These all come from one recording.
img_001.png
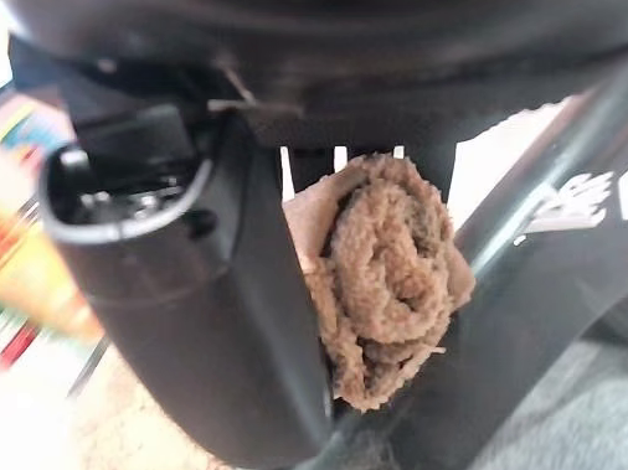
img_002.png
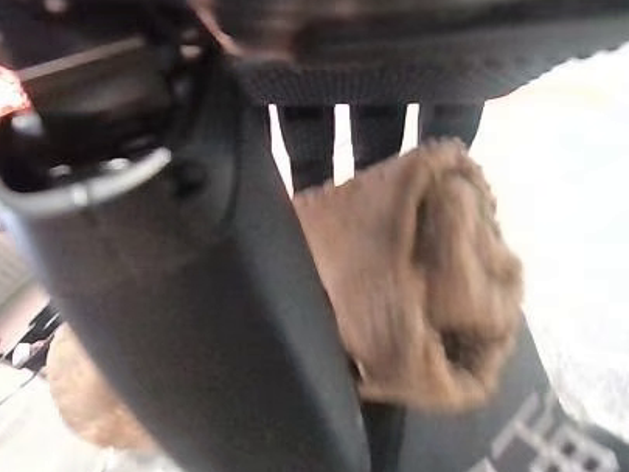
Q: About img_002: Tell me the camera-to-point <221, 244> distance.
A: 64 millimeters
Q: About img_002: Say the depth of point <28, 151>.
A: 60 millimeters
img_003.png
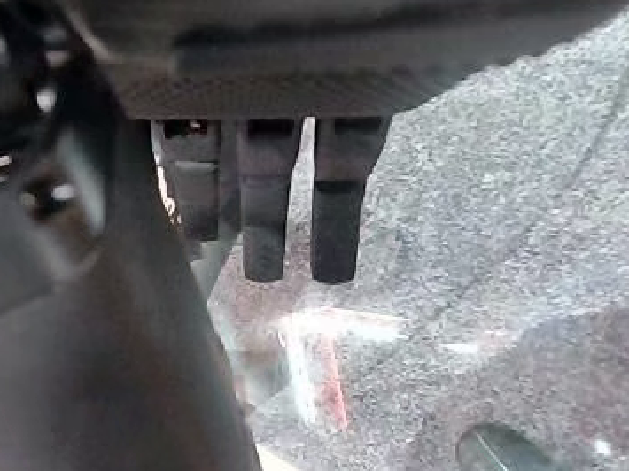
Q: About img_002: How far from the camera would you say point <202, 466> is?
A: 85 millimeters
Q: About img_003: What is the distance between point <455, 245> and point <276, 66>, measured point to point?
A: 582 millimeters
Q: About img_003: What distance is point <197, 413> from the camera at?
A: 83 millimeters
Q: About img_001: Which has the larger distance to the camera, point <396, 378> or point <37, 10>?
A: point <396, 378>
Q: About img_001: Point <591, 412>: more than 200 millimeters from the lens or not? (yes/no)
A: no
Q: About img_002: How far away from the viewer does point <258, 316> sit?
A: 73 millimeters
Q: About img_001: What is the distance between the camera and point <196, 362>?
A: 70 millimeters
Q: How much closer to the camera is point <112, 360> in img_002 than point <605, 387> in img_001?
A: 40 millimeters
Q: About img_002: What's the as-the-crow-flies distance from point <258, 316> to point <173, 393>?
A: 18 millimeters
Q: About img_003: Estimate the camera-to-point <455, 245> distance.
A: 624 millimeters
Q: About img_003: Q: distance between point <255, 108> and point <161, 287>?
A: 29 millimeters
